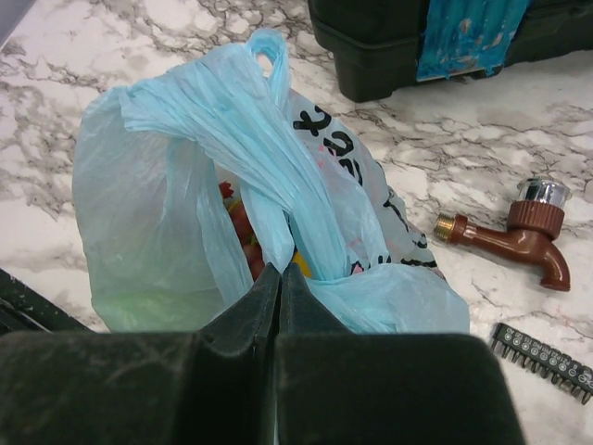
What's the distance to the spot at pixel 59,176 from the camera position? Answer: 15.7 inches.
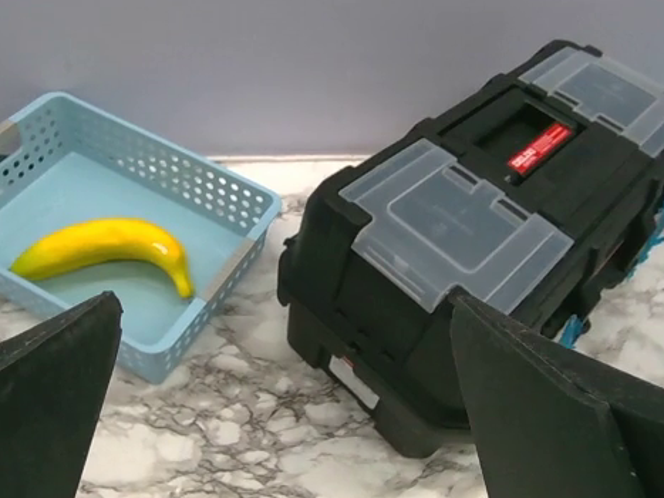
What's the distance to the spot at pixel 427,359 from the camera position? Answer: 15.1 inches.
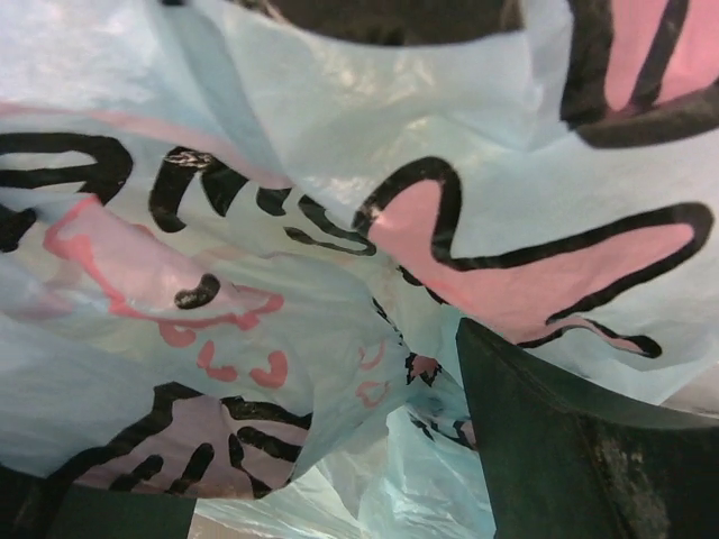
What's the distance to the spot at pixel 662,230 from the camera position? Answer: 3.1 inches.
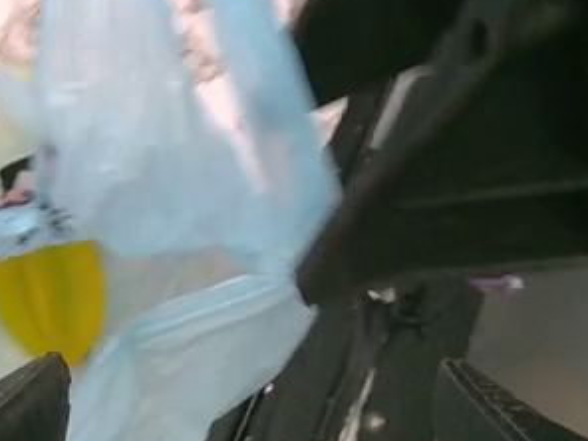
What's the distance to the spot at pixel 96,116 from the camera position? Answer: 10.4 inches.
